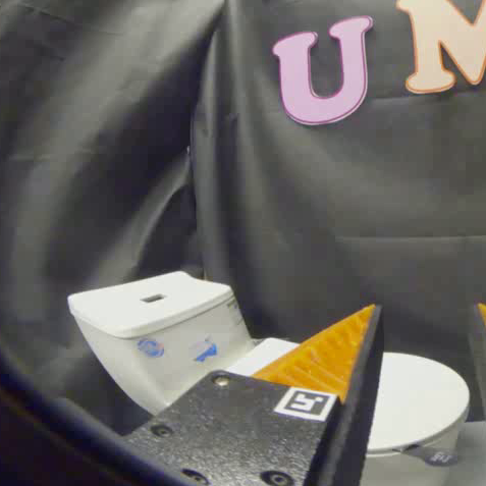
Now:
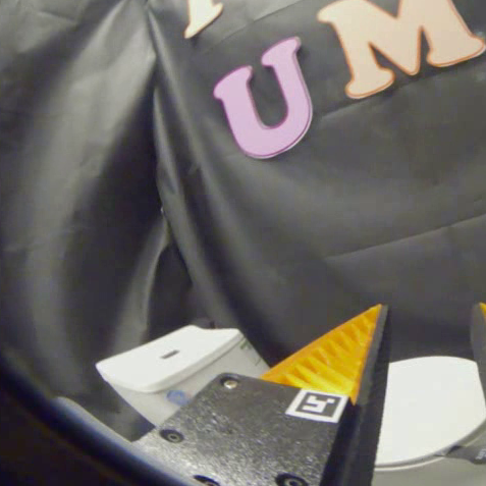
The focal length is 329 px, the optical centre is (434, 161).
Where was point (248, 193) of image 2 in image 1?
[279, 154]
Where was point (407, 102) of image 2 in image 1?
[460, 108]
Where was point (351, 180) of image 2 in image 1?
[384, 170]
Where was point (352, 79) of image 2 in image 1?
[414, 73]
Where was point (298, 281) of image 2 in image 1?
[300, 253]
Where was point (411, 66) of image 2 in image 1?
[474, 75]
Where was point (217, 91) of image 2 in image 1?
[276, 48]
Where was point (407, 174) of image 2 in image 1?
[440, 178]
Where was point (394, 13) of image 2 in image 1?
[471, 19]
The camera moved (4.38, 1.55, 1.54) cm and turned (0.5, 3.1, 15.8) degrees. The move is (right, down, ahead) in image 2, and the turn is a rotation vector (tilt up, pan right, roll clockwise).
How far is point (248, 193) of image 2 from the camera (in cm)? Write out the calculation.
In image 1: (279, 154)
Lens distortion: too large to triangulate
Depth ≈ 69.2 cm
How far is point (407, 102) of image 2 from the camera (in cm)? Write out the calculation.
In image 1: (460, 108)
Lens distortion: too large to triangulate
Depth ≈ 69.0 cm
